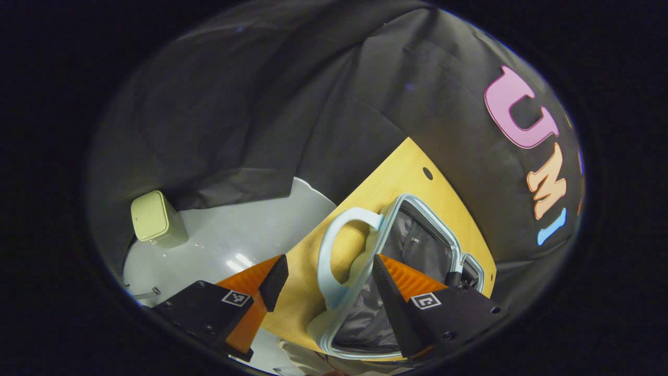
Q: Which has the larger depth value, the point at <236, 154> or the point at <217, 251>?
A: The point at <217, 251>
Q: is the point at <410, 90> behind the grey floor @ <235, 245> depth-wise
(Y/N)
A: N
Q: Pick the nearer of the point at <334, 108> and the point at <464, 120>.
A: The point at <464, 120>
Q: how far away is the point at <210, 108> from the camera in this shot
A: Approximately 280 millimeters
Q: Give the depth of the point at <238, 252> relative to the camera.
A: Approximately 700 millimeters
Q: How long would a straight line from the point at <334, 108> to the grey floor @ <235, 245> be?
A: Approximately 877 millimeters
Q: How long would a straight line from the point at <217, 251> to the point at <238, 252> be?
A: Approximately 113 millimeters
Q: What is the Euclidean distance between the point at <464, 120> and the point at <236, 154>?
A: Approximately 844 millimeters
